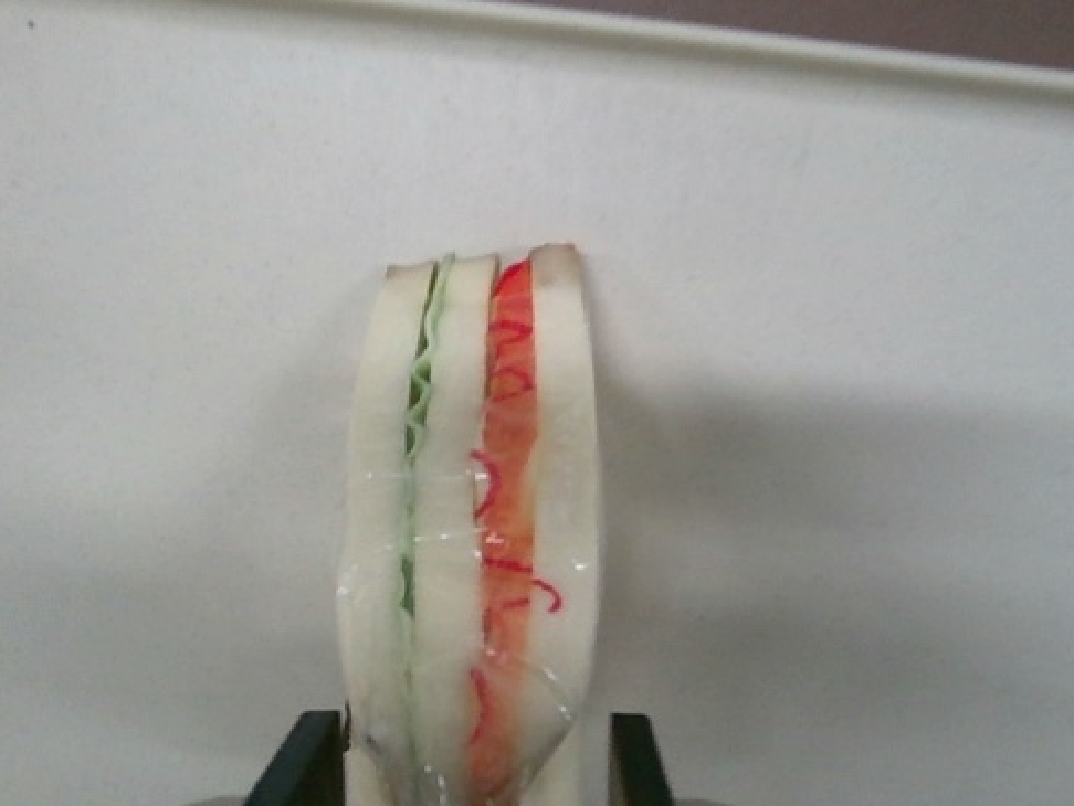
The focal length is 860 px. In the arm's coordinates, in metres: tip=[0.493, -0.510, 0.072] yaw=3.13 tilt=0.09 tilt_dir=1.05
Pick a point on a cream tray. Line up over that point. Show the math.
Cream tray: pixel (938, 380)
Where the gripper would land: (479, 751)
Error right in the picture ≈ 0.105 m
Error up in the picture ≈ 0.062 m
Picture right, in the arm's axes = (cos(yaw), sin(yaw)) = (cos(3.13), sin(3.13)) = (-1.000, 0.012)
Picture up, in the arm's axes = (-sin(yaw), cos(yaw)) = (-0.012, -1.000)
Move = error right × picture right + error up × picture up = 0.105 × (-1.000, 0.012) + 0.062 × (-0.012, -1.000) = (-0.106, -0.061) m
New position = tip + move = (0.493, -0.510) + (-0.106, -0.061) = (0.387, -0.571) m
Length of the move = √((-0.106)² + (-0.061)²) = 0.122 m
Lined up before the move (within 0.02 m)? 0.122 ≥ 0.02, so no
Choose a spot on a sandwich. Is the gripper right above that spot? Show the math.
Sandwich: pixel (476, 597)
Where the gripper would land: (479, 751)
Error right in the picture ≈ 0.002 m
Error up in the picture ≈ 0.035 m
Picture right, in the arm's axes = (cos(yaw), sin(yaw)) = (cos(3.13), sin(3.13)) = (-1.000, 0.012)
Picture up, in the arm's axes = (-sin(yaw), cos(yaw)) = (-0.012, -1.000)
Move = error right × picture right + error up × picture up = 0.002 × (-1.000, 0.012) + 0.035 × (-0.012, -1.000) = (-0.002, -0.035) m
New position = tip + move = (0.493, -0.510) + (-0.002, -0.035) = (0.491, -0.545) m
Length of the move = √((-0.002)² + (-0.035)²) = 0.035 m
Lined up (within 0.02 m)? 0.035 ≥ 0.02, so no
